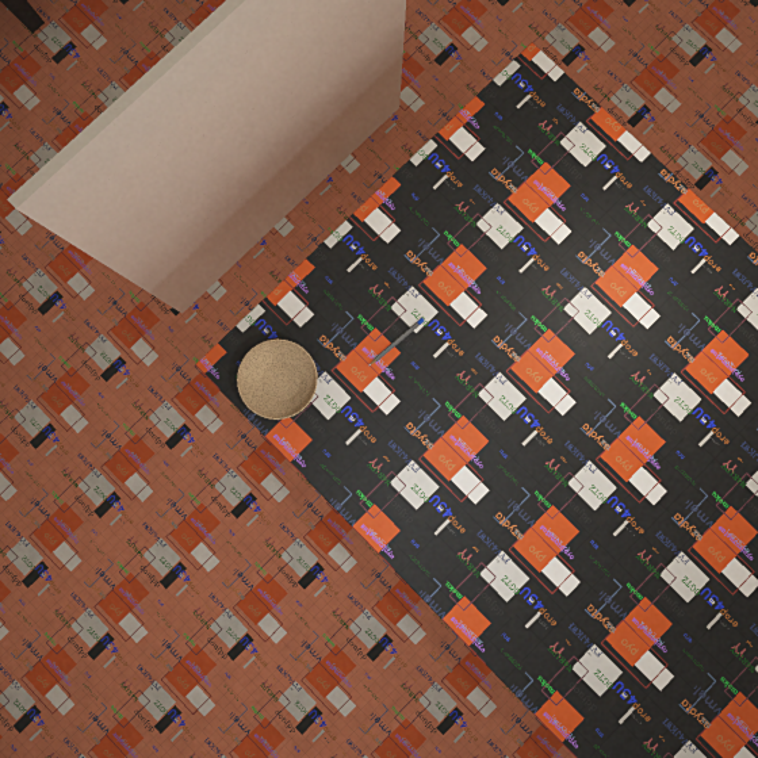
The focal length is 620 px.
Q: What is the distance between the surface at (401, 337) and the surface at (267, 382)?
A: Approx. 22.9cm.
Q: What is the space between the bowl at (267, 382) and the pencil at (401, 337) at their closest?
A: Approx. 8.6cm.
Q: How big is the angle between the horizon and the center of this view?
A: Approx. 85°.
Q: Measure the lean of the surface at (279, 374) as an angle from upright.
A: Approx. 90°.
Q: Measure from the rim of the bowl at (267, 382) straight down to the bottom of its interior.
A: Approx. 3.2cm.
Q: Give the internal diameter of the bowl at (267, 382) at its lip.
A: Approx. 12.3cm.
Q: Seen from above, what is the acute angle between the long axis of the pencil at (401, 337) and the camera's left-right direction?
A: Approx. 41°.
